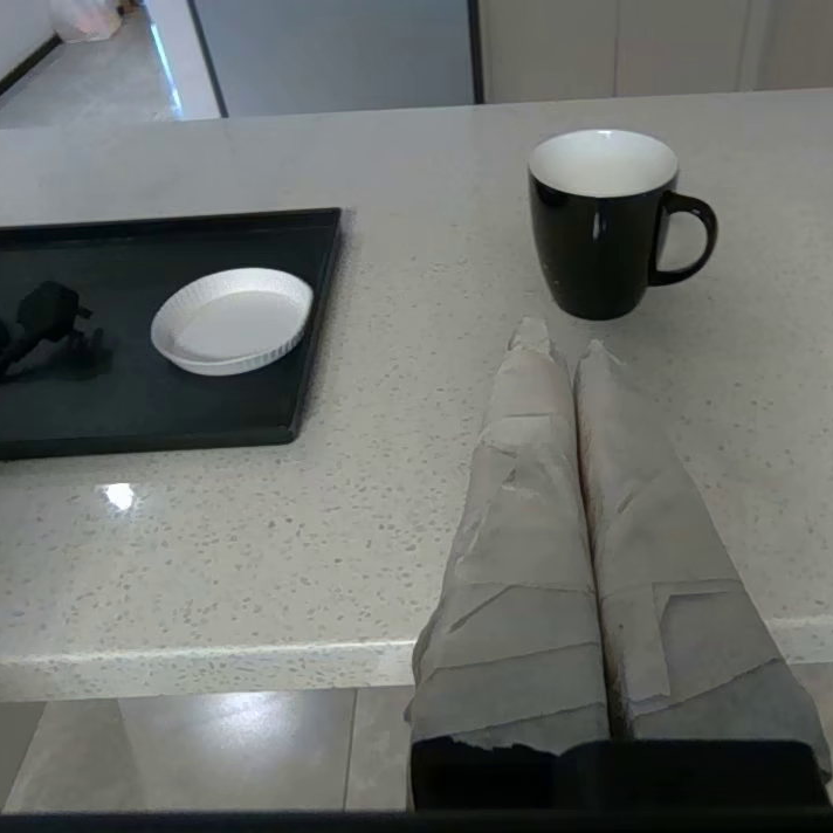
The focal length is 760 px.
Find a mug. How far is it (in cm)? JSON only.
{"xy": [613, 224], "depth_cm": 42.6}
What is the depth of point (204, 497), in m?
0.39
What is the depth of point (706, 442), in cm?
41.0
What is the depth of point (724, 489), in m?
0.39
